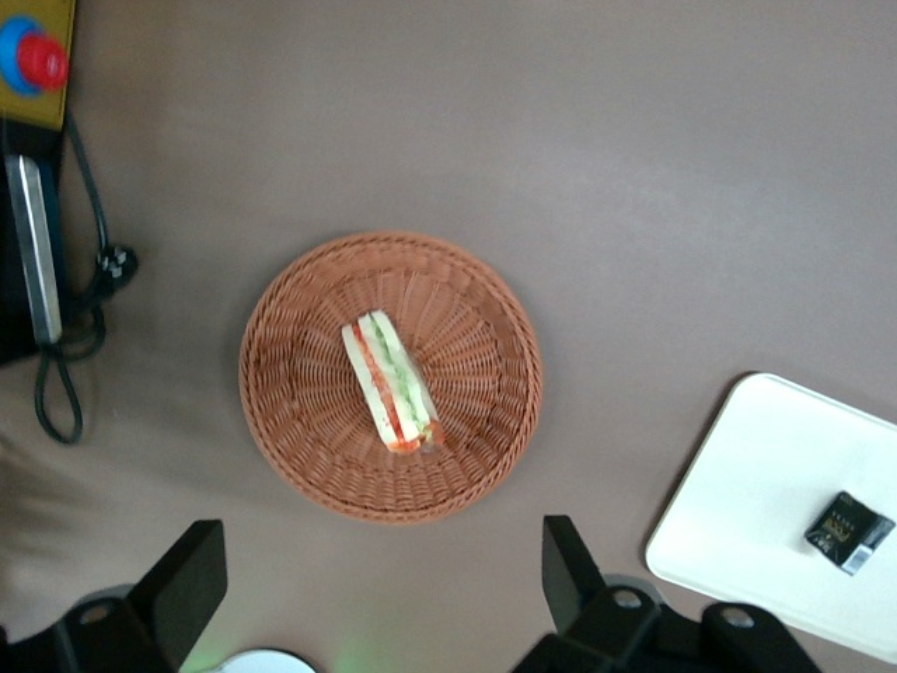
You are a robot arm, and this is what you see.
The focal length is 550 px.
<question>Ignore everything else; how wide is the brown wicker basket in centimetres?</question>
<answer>29.0</answer>
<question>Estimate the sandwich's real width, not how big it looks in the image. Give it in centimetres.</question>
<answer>5.4</answer>
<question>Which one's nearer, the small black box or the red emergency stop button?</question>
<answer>red emergency stop button</answer>
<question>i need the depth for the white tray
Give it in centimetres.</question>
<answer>60.0</answer>
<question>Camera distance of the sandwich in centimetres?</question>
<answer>47.3</answer>
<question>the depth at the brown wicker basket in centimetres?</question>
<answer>55.8</answer>
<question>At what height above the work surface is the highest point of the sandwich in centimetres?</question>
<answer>13.3</answer>
